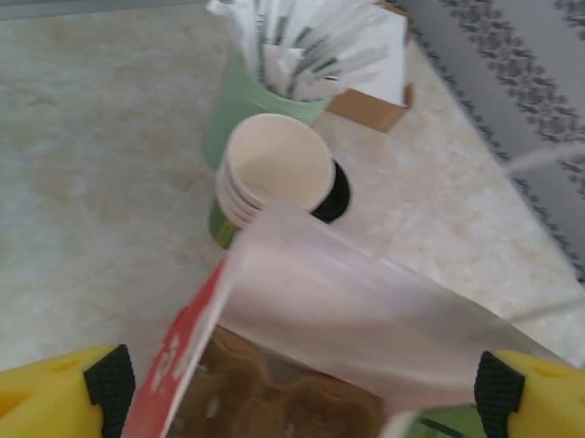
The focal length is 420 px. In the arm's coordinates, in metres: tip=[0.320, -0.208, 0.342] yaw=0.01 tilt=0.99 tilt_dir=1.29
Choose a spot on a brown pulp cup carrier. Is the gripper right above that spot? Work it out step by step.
Brown pulp cup carrier: pixel (239, 419)
Where the gripper would land: (154, 411)
Offset right in the image ≈ 0.071 m
Offset up in the image ≈ -0.005 m
Image right, in the arm's axes = (cos(yaw), sin(yaw)) = (cos(0.01), sin(0.01)) = (1.000, 0.010)
Image up, in the arm's axes = (-sin(yaw), cos(yaw)) = (-0.010, 1.000)
Move = offset right × image right + offset up × image up = 0.071 × (1.000, 0.010) + (-0.005) × (-0.010, 1.000) = (0.071, -0.004) m
New position = tip + move = (0.320, -0.208) + (0.071, -0.004) = (0.391, -0.212) m
Distance to move = √(0.071² + (-0.004)²) = 0.071 m
Lined up (within 0.02 m)? 0.071 ≥ 0.02, so no
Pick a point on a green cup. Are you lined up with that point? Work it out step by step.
Green cup: pixel (241, 99)
Where the gripper would land: (154, 411)
Offset right in the image ≈ 0.023 m
Offset up in the image ≈ 0.253 m
Image right, in the arm's axes = (cos(yaw), sin(yaw)) = (cos(0.01), sin(0.01)) = (1.000, 0.010)
Image up, in the arm's axes = (-sin(yaw), cos(yaw)) = (-0.010, 1.000)
Move = offset right × image right + offset up × image up = 0.023 × (1.000, 0.010) + 0.253 × (-0.010, 1.000) = (0.020, 0.253) m
New position = tip + move = (0.320, -0.208) + (0.020, 0.253) = (0.340, 0.045) m
Distance to move = √(0.020² + 0.253²) = 0.254 m
Lined up (within 0.02 m)? 0.254 ≥ 0.02, so no
